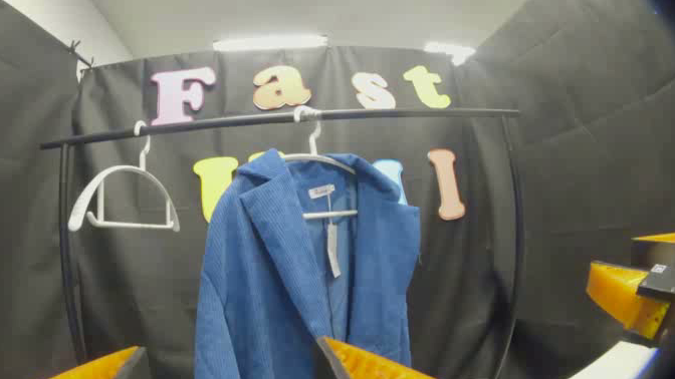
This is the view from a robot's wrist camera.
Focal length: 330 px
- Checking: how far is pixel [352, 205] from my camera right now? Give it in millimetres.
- 576 millimetres.
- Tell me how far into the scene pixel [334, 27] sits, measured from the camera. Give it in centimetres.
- 261.5 centimetres.
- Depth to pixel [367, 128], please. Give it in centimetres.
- 120.2 centimetres.
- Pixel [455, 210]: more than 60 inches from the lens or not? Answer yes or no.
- No.
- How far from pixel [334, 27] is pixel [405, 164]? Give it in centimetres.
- 212.1 centimetres.
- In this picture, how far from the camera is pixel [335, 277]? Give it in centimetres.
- 52.5 centimetres.
